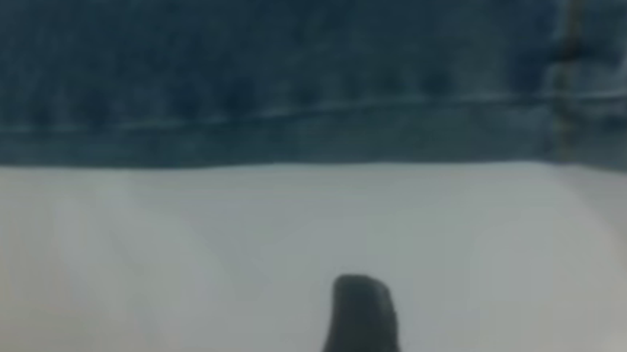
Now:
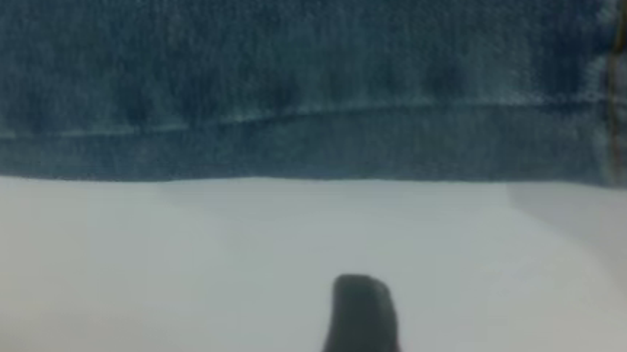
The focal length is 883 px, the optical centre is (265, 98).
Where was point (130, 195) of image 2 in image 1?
[167, 183]
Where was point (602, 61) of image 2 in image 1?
[555, 67]
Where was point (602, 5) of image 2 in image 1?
[556, 26]
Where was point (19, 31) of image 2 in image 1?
[86, 42]
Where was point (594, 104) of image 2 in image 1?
[549, 99]
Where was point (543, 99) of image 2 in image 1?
[511, 96]
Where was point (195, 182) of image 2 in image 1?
[225, 170]
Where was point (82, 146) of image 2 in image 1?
[133, 138]
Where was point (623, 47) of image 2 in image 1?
[570, 56]
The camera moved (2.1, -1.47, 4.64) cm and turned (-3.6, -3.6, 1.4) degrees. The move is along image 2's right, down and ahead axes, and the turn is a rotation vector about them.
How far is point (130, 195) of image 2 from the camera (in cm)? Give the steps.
In image 1: (167, 183)
Lens distortion: small
With the camera's turn undone = (167, 183) rotated by (3.6, 3.6, -1.4) degrees = (225, 129)
Parallax in x = 225 - 130 = 95 px
Pixels from centre = 225 - 265 = -40 px
Depth = (focal length * move right - pixels from centre * move ahead) / parallax = (883 * 2.1 - (-40) * 4.64) / 95 = (1854.3 - (-185.6)) / 95 = 2039.9 / 95 = 21.5 cm
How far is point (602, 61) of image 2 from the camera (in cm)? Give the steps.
In image 1: (555, 67)
Lens distortion: small
With the camera's turn undone = (555, 67) rotated by (3.6, 3.6, -1.4) degrees = (618, 2)
Parallax in y = 2 - 61 = -59 px
Pixels from centre = 2 - 98 = -96 px
Depth = (focal length * move down - pixels from centre * move ahead) / parallax = (883 * (-1.47) - (-96) * 4.64) / (-59) = (-1298.01 - (-445.44)) / (-59) = -852.57 / (-59) = 14.5 cm
